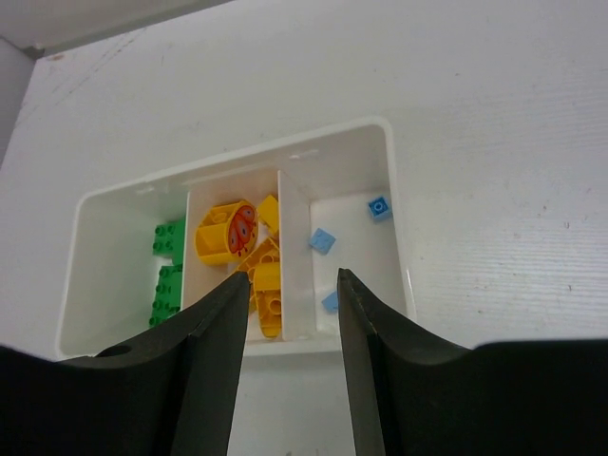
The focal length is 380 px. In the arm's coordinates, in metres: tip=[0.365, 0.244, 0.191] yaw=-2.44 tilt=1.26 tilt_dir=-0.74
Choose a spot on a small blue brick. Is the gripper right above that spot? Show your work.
Small blue brick: pixel (321, 241)
Going straight down, the gripper lands at: (382, 324)
Offset right in the image: about -0.042 m
Offset up in the image: about 0.068 m
Image right, in the arm's axes = (cos(yaw), sin(yaw)) = (cos(-2.44), sin(-2.44)) = (-0.764, -0.645)
Image up, in the arm's axes = (-sin(yaw), cos(yaw)) = (0.645, -0.764)
Move = offset right * image right + offset up * image up = -0.042 * (-0.764, -0.645) + 0.068 * (0.645, -0.764) = (0.076, -0.025) m
Goal = tip + move = (0.365, 0.244) + (0.076, -0.025) = (0.441, 0.219) m
Length of the move = sqrt(0.076^2 + (-0.025)^2) = 0.080 m
Lined up (within 0.02 m)? 0.080 >= 0.02, so no
